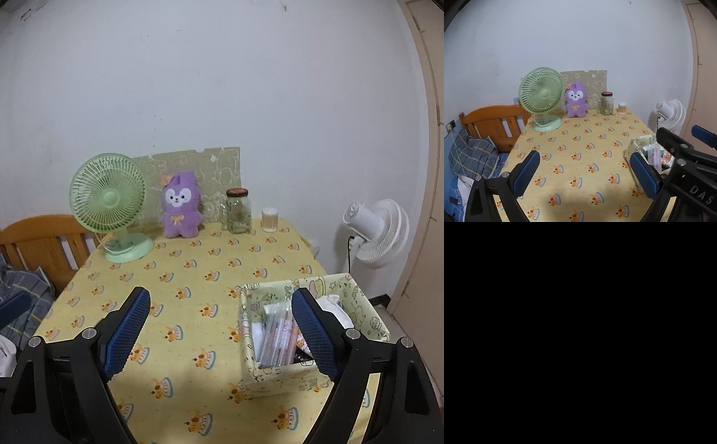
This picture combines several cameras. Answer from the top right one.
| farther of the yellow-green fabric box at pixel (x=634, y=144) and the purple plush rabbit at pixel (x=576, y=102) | purple plush rabbit |
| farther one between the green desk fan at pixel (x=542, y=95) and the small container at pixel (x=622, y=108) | small container |
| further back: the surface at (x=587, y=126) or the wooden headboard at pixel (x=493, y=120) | wooden headboard at pixel (x=493, y=120) |
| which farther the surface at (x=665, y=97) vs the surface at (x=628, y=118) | surface at (x=665, y=97) |
